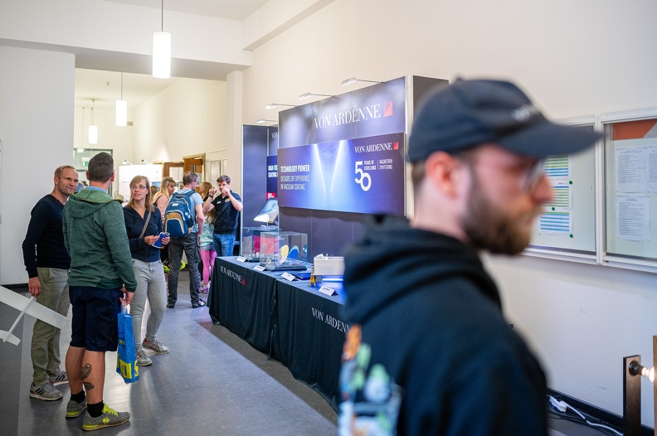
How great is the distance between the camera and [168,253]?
19.5 feet

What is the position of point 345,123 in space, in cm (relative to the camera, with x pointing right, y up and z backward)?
(16, 91, -491)

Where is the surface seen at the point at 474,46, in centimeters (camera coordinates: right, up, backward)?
(108, 128, -377)

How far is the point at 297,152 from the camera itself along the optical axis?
226 inches

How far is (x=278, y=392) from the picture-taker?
3.46 meters

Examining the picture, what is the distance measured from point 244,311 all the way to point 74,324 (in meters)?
1.89

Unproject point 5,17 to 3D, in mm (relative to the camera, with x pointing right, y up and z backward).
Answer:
(-4077, 2528, -6395)

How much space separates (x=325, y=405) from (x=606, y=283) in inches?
72.8

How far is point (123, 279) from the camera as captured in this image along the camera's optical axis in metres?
2.87

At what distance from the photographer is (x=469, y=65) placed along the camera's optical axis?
3822 millimetres

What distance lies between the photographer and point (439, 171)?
0.63 meters

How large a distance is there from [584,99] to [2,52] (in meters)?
7.07

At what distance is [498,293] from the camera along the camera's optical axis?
2.13ft

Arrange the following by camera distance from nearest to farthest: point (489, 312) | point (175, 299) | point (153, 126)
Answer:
point (489, 312) → point (175, 299) → point (153, 126)

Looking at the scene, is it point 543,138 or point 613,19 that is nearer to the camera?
point 543,138

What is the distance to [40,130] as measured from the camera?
6973mm

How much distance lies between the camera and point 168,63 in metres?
5.16

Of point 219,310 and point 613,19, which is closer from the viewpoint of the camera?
point 613,19

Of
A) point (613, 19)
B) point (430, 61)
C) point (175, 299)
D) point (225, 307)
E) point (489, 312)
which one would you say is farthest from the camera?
point (175, 299)

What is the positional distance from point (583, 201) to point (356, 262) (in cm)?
272

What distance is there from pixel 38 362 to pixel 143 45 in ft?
16.8

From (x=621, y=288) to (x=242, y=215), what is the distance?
16.0ft
